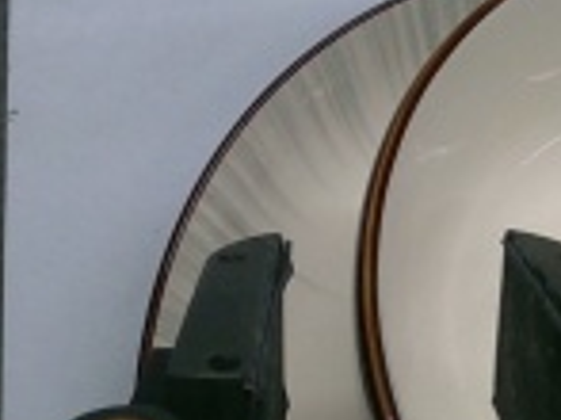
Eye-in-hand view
* **pixel of the plate:** x=265, y=181
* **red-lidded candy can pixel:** not in this picture
